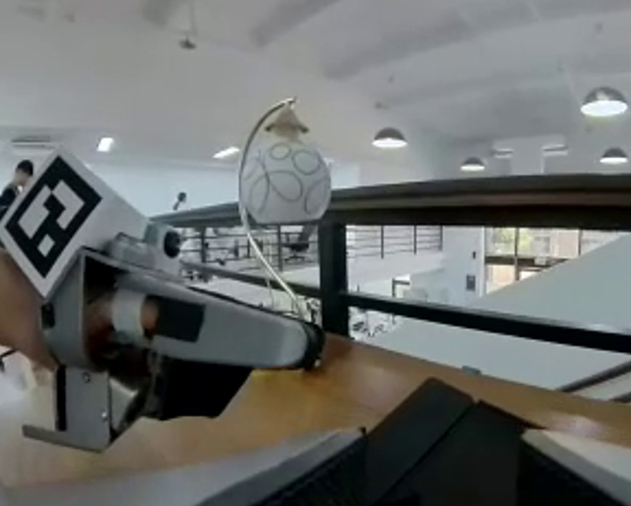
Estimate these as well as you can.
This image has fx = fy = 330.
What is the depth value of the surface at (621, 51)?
289 cm.
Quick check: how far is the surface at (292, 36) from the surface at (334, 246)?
525 cm.
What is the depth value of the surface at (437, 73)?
498 cm.
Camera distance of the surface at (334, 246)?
83 cm.
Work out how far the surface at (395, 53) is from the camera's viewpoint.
480 cm.
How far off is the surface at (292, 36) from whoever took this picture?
487 cm.
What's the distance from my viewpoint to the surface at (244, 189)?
51 cm.
